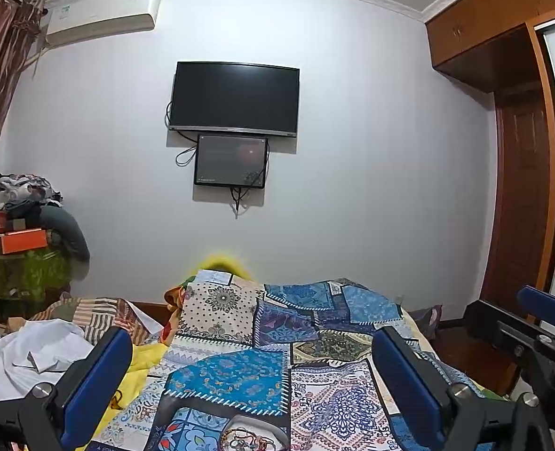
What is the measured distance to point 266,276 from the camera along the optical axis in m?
1.753

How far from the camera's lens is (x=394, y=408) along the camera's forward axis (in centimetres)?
37.7

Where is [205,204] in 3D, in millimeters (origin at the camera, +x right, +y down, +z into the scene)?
(-414, -126, 1643)

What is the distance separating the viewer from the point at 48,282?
1222 millimetres

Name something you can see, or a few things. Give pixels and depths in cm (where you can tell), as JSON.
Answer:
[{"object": "wall TV", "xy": [235, 98], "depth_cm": 153.1}, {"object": "purple heart-shaped box", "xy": [254, 445], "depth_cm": 31.0}, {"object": "wooden wardrobe", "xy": [527, 188]}, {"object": "patchwork bedspread", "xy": [327, 395], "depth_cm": 45.4}]

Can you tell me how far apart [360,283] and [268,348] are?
4.288 feet

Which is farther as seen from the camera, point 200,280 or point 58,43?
point 58,43

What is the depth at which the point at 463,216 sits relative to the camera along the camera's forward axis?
1.913m

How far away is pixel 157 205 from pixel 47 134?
38.90 inches

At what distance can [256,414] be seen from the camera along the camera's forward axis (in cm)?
40.9

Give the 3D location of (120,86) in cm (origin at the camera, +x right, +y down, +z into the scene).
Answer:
(-95.7, -90.3, 147.4)

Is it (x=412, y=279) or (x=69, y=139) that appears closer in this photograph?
(x=69, y=139)

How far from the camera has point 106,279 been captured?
159.1 centimetres

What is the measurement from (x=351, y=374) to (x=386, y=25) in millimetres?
2244

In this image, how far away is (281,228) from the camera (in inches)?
67.93

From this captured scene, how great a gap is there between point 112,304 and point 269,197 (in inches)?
40.98

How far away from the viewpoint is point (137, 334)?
0.972m

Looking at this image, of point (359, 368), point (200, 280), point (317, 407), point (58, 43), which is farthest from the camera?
point (58, 43)
